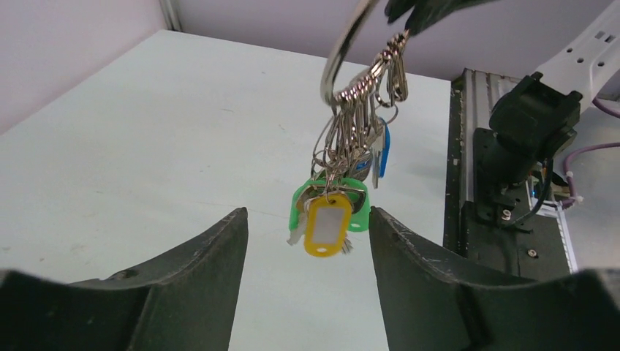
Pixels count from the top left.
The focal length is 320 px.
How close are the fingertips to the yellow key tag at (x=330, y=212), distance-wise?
0.021 meters
